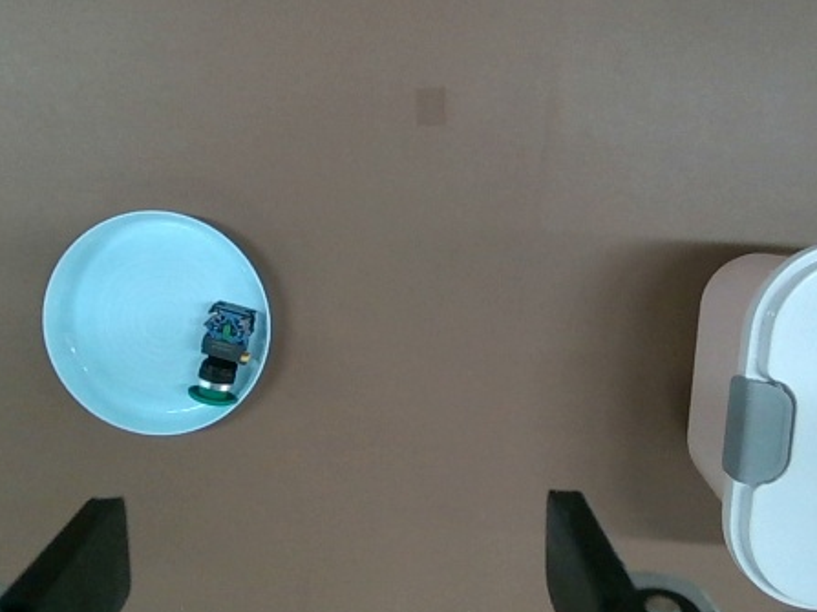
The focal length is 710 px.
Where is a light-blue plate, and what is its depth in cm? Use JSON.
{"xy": [134, 285], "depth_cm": 58.2}
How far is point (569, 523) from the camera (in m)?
0.132
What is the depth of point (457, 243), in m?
0.576
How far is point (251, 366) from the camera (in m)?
0.576
